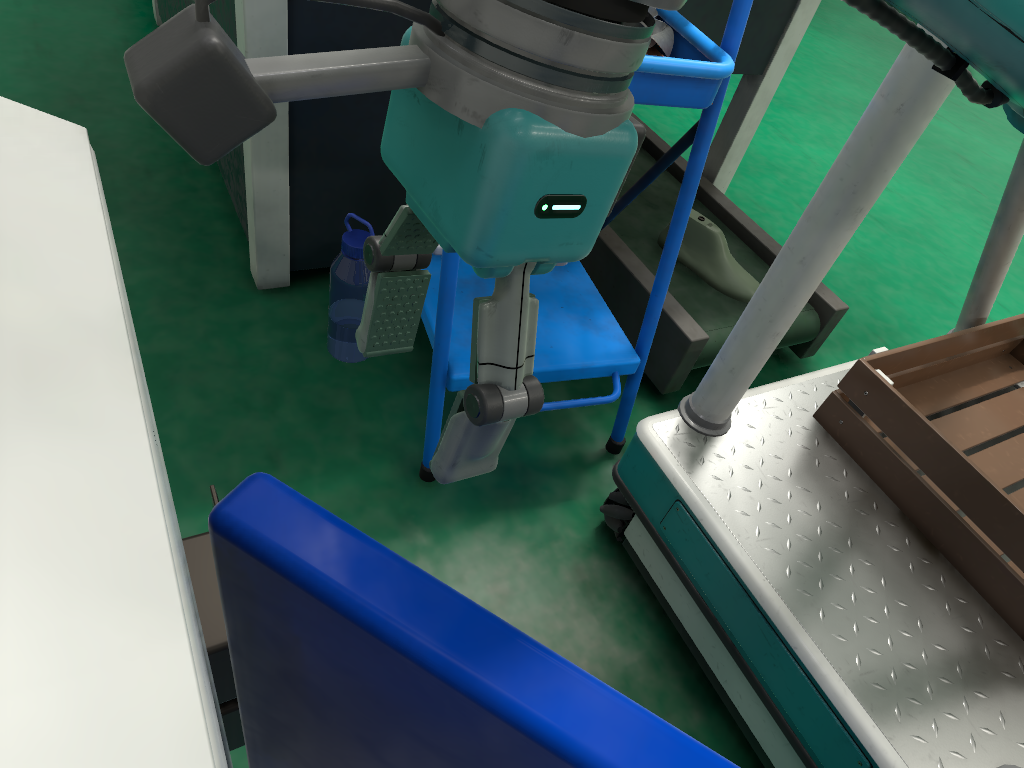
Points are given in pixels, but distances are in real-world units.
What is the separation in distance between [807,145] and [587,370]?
185.0 centimetres

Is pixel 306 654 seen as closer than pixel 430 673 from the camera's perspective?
No

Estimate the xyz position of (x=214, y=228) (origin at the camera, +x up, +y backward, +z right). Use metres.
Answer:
(0.312, -1.362, -0.596)

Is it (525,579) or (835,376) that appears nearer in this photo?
(525,579)

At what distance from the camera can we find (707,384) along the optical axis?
0.889 meters

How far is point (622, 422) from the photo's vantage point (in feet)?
3.752

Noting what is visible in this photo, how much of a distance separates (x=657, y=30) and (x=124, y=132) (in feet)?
4.012

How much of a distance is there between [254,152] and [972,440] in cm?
118.5

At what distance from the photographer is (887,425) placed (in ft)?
2.935

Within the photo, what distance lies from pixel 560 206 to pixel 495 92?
0.038 meters

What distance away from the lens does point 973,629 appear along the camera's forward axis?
79.3 cm

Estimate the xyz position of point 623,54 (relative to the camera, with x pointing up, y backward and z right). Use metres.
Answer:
(0.088, -0.181, 0.030)

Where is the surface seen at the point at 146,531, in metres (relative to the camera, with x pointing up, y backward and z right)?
(-0.020, -0.091, -0.049)

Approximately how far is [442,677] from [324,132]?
110.0 centimetres

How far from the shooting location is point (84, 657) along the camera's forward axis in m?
0.075

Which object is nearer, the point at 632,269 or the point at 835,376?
the point at 835,376

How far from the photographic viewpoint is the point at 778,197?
205.3 cm

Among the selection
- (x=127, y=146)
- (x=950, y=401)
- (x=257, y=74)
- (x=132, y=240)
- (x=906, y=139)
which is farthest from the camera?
(x=127, y=146)

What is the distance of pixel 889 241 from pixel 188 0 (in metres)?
1.921

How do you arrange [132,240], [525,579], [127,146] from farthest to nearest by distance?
[127,146], [132,240], [525,579]

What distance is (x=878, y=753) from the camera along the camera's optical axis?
0.669 metres

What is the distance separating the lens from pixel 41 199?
0.415ft

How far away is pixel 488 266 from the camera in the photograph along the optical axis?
0.677 ft
